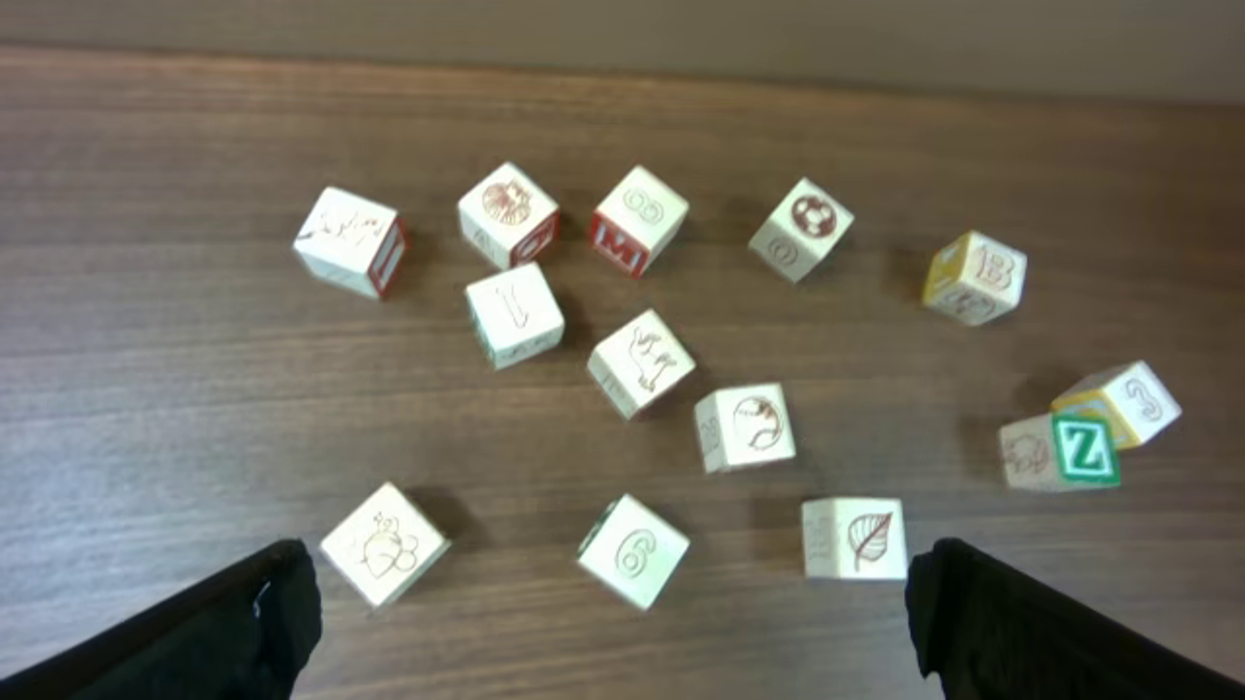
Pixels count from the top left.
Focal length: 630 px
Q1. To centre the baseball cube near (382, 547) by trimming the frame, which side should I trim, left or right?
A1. right

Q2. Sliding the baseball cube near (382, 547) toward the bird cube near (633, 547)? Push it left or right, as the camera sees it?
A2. right

